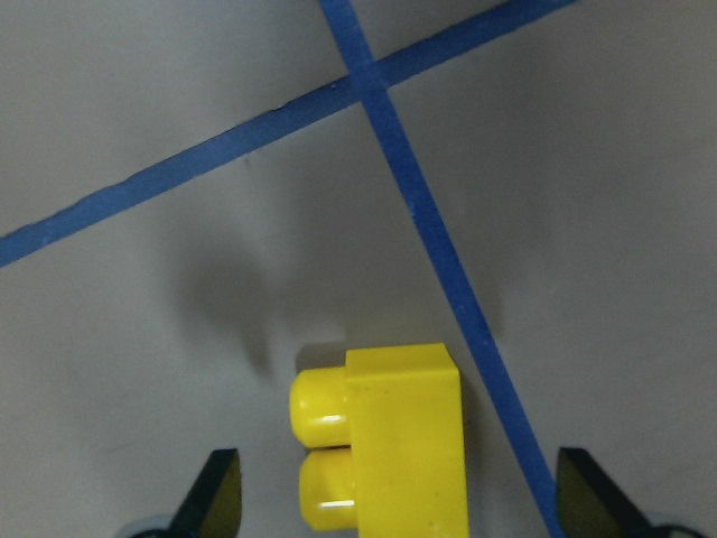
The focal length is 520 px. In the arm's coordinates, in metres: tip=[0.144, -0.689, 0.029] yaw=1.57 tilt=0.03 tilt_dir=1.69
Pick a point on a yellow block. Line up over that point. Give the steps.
Yellow block: pixel (392, 437)
Where the gripper would land: (398, 444)
Error right in the picture ≈ -0.002 m
Error up in the picture ≈ 0.002 m
Picture right, in the arm's axes = (cos(yaw), sin(yaw)) = (cos(1.57), sin(1.57)) = (0.001, 1.000)
Picture up, in the arm's axes = (-sin(yaw), cos(yaw)) = (-1.000, 0.001)
Move = error right × picture right + error up × picture up = -0.002 × (0.001, 1.000) + 0.002 × (-1.000, 0.001) = (-0.002, -0.002) m
New position = tip + move = (0.144, -0.689) + (-0.002, -0.002) = (0.142, -0.691) m
Distance to move = √((-0.002)² + (-0.002)²) = 0.003 m
Lined up before moving (within 0.02 m)? 0.003 < 0.02, so yes
